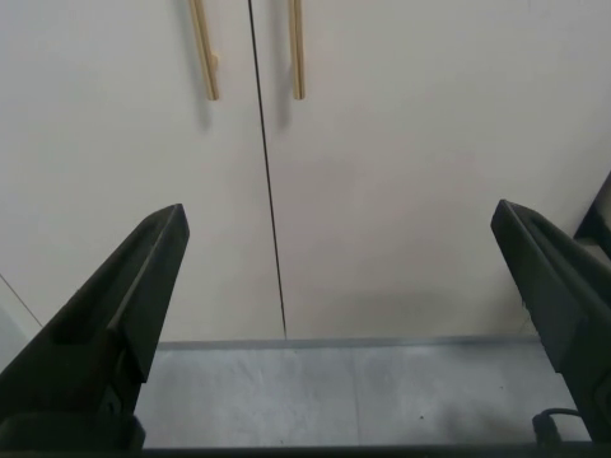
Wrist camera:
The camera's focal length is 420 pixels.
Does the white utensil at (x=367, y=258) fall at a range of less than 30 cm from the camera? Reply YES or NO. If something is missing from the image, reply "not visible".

not visible

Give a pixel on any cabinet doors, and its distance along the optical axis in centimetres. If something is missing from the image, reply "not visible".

(x=415, y=191), 48.5 cm

